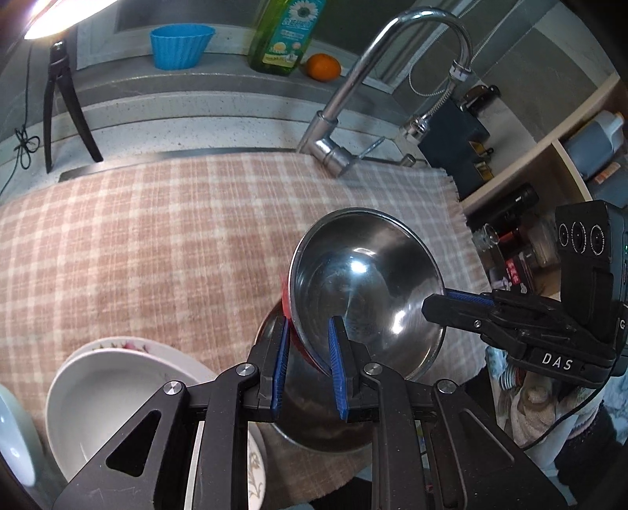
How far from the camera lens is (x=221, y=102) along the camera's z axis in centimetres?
33.5

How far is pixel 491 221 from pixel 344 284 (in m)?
0.543

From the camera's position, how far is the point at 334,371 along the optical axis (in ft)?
0.295

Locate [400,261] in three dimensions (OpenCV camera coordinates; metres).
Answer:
(0.066, 0.000, 0.166)

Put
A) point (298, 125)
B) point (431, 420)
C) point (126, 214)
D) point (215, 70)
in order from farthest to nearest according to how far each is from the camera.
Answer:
point (298, 125), point (215, 70), point (126, 214), point (431, 420)

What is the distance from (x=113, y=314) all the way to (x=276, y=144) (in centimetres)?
35.8

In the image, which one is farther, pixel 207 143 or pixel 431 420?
pixel 207 143

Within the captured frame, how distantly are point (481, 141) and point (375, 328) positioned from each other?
611 millimetres

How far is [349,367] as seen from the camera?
0.080 meters

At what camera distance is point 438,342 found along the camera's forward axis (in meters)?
0.137

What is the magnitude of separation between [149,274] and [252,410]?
0.188 metres

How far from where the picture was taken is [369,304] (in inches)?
6.55

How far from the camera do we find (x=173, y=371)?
13.3cm

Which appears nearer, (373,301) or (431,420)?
(431,420)

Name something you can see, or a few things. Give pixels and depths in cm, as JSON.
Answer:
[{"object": "red steel bowl", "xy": [364, 282], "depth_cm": 16.9}]

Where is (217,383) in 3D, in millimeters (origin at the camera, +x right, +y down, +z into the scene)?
(-31, 42, 70)

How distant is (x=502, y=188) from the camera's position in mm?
397

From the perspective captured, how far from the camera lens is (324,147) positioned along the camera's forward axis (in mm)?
324
